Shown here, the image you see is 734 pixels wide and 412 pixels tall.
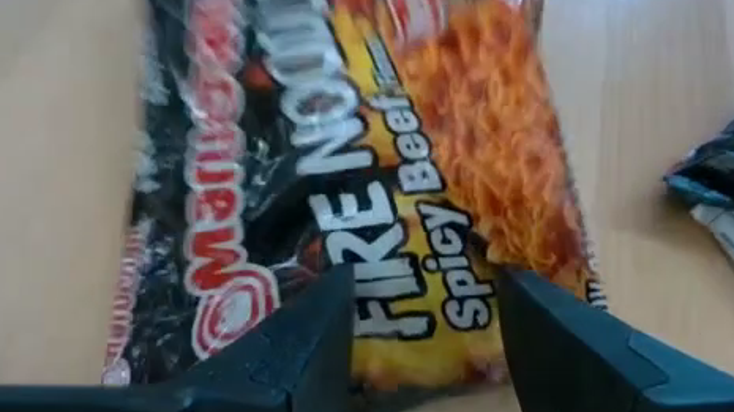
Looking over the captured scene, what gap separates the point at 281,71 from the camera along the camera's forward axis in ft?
0.413

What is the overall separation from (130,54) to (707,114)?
0.196 metres

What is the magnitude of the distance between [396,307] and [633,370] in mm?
54

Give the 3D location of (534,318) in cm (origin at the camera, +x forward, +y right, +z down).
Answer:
(8.5, 2.8, 1.9)

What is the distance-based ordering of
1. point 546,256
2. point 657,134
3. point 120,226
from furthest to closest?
point 657,134, point 120,226, point 546,256

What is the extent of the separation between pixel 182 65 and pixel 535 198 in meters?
0.094

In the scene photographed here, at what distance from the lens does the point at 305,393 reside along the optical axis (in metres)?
0.065

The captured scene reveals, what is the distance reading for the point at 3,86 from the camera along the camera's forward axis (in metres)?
0.156

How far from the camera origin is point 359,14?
12.6cm

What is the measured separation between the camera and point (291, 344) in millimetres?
70

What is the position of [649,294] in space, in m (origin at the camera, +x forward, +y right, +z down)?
(0.144, 0.081, 0.025)

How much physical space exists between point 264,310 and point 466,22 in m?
0.082

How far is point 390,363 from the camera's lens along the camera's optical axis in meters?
0.108

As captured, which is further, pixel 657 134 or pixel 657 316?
pixel 657 134

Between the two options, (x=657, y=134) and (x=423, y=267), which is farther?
(x=657, y=134)

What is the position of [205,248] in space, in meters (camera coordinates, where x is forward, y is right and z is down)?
(0.120, -0.037, 0.010)

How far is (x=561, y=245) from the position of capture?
11.0 centimetres

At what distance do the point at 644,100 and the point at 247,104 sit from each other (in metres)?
0.135

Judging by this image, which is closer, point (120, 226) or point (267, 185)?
point (267, 185)

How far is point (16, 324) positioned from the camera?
12.7cm

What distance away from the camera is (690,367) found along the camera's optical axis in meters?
0.063

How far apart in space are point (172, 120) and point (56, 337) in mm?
60

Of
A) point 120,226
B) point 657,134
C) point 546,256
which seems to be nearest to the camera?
point 546,256
